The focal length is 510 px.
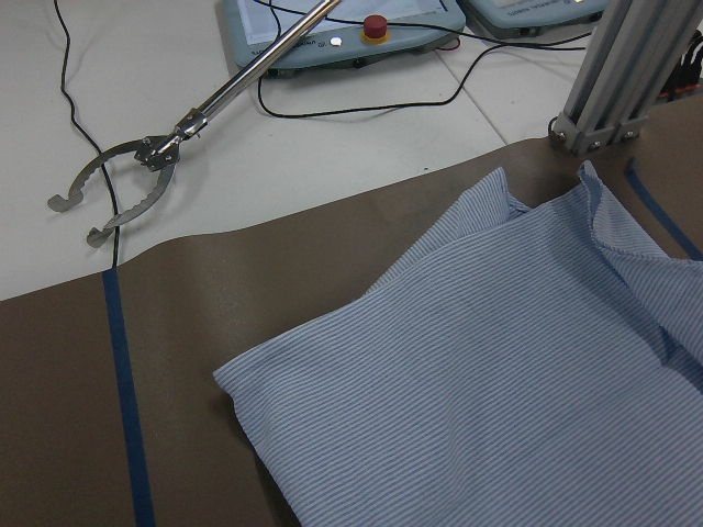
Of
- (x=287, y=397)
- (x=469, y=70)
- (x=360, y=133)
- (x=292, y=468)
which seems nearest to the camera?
(x=292, y=468)

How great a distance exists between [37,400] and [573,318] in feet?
1.134

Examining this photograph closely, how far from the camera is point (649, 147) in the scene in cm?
42.2

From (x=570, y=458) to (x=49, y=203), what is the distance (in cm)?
51.5

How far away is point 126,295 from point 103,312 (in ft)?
0.059

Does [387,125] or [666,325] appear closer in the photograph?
[666,325]

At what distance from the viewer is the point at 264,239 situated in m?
0.378

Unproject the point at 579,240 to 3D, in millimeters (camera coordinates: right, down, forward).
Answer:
(164, -18, 368)

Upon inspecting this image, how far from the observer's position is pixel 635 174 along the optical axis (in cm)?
40.6

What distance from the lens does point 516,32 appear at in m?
0.666

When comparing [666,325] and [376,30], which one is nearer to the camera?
[666,325]

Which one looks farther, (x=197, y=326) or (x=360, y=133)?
(x=360, y=133)

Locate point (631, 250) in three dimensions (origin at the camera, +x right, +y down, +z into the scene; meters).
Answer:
(0.194, -0.011, 0.355)

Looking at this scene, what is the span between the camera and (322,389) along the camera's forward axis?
0.314 m

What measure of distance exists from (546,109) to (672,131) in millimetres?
191

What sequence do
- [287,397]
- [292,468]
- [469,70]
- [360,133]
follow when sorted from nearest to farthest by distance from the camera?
[292,468] < [287,397] < [360,133] < [469,70]

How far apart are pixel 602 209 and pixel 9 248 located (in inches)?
21.16

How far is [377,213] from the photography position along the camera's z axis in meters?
0.391

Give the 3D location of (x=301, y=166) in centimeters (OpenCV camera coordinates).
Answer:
(-5.5, -11.0, 56.1)

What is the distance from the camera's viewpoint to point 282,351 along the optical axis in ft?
1.050

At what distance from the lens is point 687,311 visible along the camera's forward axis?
0.315m

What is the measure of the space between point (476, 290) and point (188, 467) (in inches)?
8.35

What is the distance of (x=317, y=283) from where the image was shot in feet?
1.174
